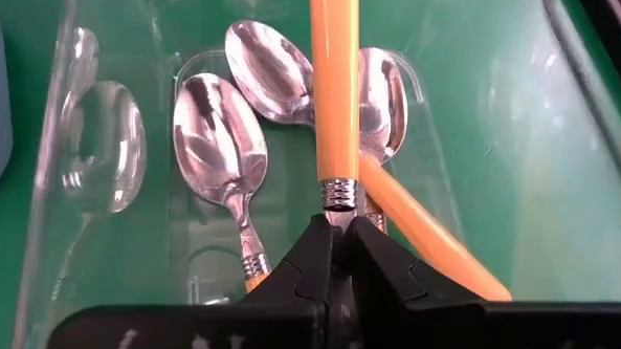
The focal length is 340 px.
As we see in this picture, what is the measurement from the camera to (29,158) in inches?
6.58

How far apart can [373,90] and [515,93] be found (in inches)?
4.85

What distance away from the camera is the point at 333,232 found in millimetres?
94

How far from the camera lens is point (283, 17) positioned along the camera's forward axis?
222 mm

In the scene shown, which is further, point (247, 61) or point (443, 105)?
point (443, 105)

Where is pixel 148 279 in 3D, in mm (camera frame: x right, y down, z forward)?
(-74, 48, 155)

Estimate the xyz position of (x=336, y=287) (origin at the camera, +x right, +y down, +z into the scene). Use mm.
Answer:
(7, 31, 92)

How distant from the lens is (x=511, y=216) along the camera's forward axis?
0.641ft

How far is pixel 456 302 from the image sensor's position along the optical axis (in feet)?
0.192

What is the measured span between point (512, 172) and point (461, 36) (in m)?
0.105

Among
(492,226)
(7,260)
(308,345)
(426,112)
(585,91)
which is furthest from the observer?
(585,91)

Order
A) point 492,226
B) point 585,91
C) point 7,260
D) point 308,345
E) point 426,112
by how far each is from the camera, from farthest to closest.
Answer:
point 585,91 → point 426,112 → point 492,226 → point 7,260 → point 308,345

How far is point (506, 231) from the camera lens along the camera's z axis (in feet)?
0.628

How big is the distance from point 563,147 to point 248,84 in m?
0.205

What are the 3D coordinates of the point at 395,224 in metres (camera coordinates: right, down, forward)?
(0.040, 0.023, 0.159)

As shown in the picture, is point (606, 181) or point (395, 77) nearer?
point (395, 77)

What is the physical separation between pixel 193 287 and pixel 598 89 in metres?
0.300

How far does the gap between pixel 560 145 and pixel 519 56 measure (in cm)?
7.2

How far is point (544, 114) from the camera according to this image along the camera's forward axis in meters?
0.227

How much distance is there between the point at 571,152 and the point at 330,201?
0.664ft

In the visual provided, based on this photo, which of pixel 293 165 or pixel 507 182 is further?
pixel 507 182

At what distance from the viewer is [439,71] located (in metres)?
0.227

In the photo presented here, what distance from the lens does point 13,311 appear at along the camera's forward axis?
14.3cm
